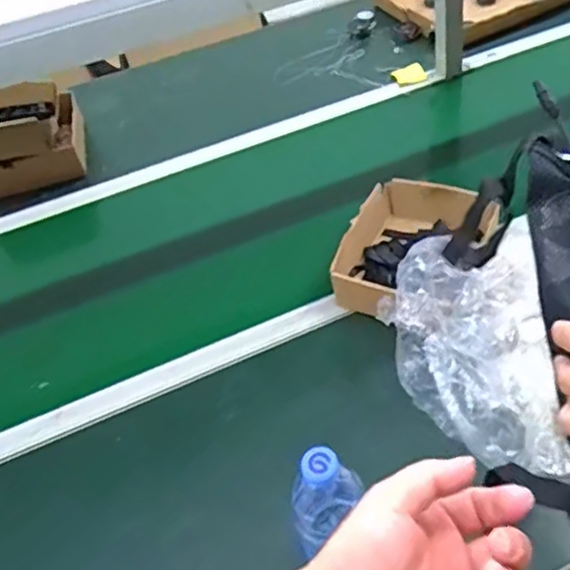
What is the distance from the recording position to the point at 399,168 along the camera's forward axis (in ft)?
4.305

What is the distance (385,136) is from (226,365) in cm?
66.1

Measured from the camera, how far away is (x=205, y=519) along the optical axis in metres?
0.849

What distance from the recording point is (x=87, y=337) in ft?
3.388

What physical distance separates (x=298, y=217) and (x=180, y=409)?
0.383m

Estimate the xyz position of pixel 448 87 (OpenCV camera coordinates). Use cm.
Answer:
(34.3, -41.4, 133.1)

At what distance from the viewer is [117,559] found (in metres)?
0.828

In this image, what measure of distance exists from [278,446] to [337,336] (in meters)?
0.158

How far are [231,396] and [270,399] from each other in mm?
51

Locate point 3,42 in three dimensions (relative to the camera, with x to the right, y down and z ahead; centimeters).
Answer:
(-22.9, -19.9, 54.7)

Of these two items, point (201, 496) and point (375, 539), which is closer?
point (375, 539)

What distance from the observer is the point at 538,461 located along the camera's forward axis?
2.282 feet

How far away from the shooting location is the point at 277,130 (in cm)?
122.6

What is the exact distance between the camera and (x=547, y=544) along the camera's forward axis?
2.270 ft

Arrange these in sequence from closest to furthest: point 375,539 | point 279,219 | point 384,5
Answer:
point 375,539
point 279,219
point 384,5

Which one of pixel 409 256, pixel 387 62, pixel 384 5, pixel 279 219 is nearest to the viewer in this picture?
pixel 409 256

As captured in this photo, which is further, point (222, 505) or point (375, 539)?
point (222, 505)

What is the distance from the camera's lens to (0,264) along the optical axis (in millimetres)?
1191

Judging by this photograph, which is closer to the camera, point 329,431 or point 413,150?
point 329,431

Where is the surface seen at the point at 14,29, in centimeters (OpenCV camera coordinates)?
(-22.0, -20.9, 54.3)

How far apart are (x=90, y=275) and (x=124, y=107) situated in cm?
51.0

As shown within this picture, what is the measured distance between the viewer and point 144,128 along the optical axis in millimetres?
1388

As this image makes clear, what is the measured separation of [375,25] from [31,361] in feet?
3.358
